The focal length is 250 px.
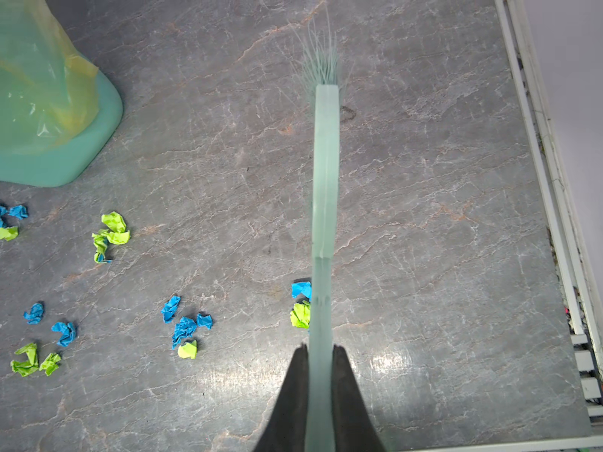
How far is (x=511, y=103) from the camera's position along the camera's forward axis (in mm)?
311

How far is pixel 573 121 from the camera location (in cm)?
29.1

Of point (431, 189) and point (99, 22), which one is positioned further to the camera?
point (99, 22)

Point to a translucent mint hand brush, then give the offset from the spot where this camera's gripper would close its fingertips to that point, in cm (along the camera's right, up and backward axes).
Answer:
[326,156], offset (0.5, 7.2, 0.0)

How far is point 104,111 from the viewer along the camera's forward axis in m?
0.375

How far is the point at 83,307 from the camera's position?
0.395 metres

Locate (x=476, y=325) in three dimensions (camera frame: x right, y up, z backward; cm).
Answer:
(21.4, -11.4, -30.0)

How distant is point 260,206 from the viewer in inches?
14.13

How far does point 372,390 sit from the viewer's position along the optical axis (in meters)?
0.316

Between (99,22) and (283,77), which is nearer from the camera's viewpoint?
(283,77)

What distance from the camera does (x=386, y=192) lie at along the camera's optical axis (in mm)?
330

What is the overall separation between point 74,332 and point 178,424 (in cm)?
19.5

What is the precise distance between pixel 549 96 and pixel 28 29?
1.946 ft

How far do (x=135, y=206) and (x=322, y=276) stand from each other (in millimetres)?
387

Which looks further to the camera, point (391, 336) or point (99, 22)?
point (99, 22)

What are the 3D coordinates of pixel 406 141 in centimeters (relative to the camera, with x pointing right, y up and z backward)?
(14.2, 10.8, -33.1)

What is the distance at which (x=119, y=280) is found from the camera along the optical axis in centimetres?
38.8

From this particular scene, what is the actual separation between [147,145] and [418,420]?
511 millimetres
